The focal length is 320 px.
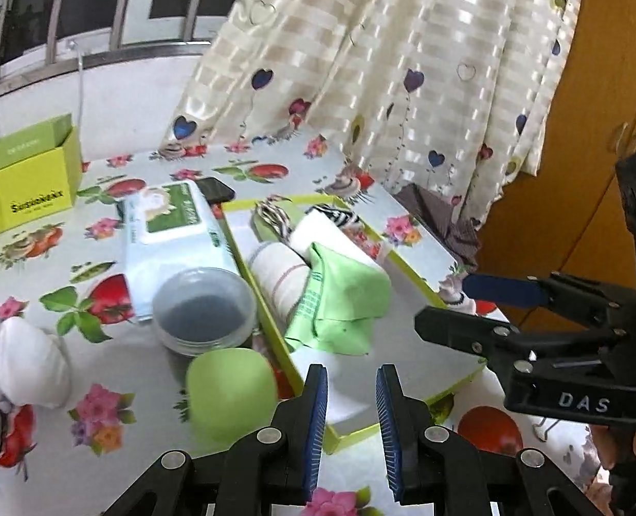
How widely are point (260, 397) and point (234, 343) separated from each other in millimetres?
41

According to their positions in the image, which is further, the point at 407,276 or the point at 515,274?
the point at 515,274

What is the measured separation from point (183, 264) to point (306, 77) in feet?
1.583

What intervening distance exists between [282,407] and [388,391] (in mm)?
35

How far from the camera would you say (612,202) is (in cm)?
58.8

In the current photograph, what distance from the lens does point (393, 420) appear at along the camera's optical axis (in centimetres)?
8.1

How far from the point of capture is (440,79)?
66.4 centimetres

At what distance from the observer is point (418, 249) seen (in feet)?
1.275

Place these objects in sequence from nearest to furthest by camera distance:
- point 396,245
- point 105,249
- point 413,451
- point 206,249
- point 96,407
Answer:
point 413,451, point 96,407, point 206,249, point 105,249, point 396,245

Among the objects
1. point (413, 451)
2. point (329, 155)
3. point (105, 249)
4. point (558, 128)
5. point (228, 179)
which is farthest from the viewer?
point (558, 128)

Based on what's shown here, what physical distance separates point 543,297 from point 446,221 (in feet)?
1.883

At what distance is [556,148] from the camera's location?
71.3cm

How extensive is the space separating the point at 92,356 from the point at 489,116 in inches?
37.46

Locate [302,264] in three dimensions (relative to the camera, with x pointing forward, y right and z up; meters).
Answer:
(0.256, -0.012, -0.005)

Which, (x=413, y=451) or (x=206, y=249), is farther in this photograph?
(x=206, y=249)

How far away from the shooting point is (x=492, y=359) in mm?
115

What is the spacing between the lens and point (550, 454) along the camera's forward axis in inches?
7.14

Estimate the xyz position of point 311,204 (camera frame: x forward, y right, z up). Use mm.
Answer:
(395, -9, 67)

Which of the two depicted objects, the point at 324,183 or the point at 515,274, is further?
the point at 515,274

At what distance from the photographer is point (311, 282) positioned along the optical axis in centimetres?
23.3

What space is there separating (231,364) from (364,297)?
148 mm

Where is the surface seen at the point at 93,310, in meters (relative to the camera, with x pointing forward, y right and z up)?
(0.235, -0.208, -0.041)

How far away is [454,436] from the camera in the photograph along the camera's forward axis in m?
0.067
